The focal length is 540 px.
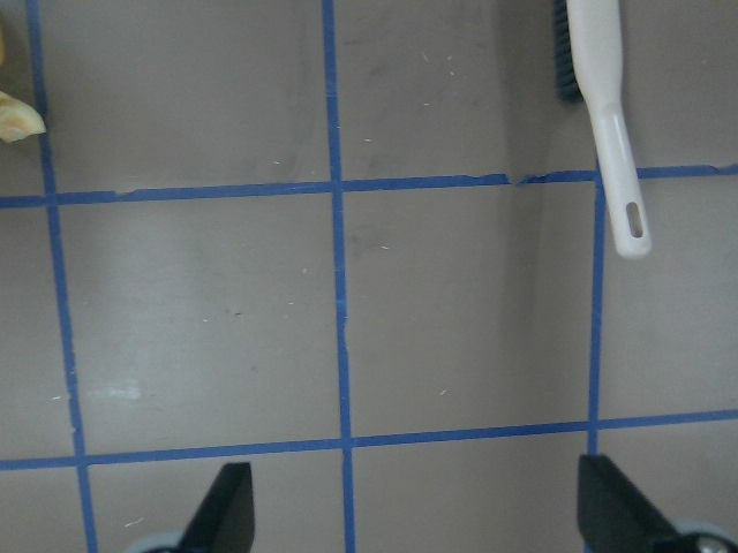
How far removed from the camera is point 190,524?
4.50 inches

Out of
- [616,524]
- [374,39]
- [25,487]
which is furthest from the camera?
[25,487]

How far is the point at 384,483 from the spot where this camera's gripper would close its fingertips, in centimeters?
38.1

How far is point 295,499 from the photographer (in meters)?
0.512

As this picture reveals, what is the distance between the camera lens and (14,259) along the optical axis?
46.2 centimetres

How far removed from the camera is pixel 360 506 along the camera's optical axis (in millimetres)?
517

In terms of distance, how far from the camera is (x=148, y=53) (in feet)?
1.454

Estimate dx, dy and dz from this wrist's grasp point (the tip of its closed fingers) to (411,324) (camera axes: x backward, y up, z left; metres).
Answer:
(-0.331, 0.016, -0.025)

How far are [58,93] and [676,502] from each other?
2.266 feet

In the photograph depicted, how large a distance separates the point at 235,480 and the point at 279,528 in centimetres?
43.1

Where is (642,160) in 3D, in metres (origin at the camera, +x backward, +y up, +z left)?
(-0.482, 0.106, -0.245)

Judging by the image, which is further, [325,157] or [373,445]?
[373,445]

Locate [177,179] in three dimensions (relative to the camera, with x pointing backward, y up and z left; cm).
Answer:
(-46.0, 8.6, 16.6)

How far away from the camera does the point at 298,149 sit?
0.462 m

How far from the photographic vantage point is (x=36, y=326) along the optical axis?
0.471 meters

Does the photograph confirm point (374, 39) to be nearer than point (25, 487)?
Yes

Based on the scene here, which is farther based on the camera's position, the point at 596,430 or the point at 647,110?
the point at 596,430

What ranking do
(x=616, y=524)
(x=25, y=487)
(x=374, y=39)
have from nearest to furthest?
1. (x=616, y=524)
2. (x=374, y=39)
3. (x=25, y=487)

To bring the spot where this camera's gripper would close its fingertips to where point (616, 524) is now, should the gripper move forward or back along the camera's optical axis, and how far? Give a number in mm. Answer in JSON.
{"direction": "back", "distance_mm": 38}

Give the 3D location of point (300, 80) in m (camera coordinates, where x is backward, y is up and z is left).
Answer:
(-0.454, 0.168, 0.060)

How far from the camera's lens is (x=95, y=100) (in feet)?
1.465

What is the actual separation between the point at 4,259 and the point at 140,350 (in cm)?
13.8

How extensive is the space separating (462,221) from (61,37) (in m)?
0.370

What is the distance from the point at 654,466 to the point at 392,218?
0.359 metres

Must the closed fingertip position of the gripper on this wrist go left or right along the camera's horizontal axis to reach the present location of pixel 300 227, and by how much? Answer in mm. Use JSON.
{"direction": "left", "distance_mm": 74}

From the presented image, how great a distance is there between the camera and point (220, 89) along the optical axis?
451mm

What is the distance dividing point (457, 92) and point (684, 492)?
0.453 meters
